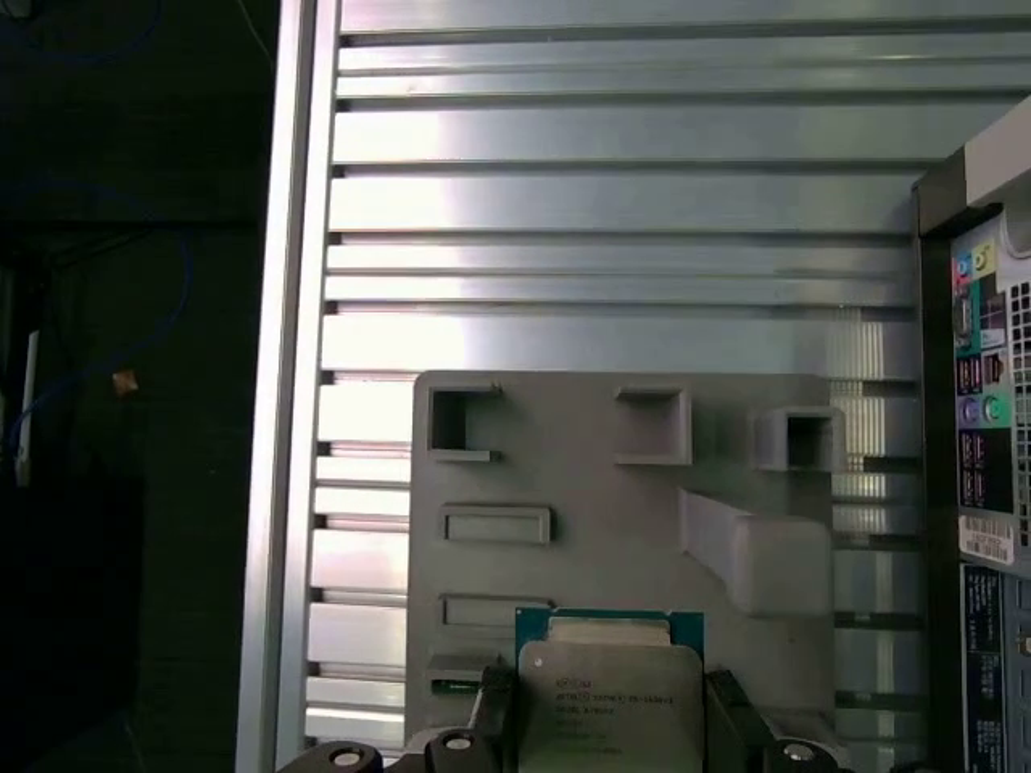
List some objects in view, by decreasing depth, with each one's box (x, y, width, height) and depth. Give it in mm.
- gray plastic tray: [406, 372, 438, 362], 325 mm
- computer tower: [913, 100, 118, 673], 283 mm

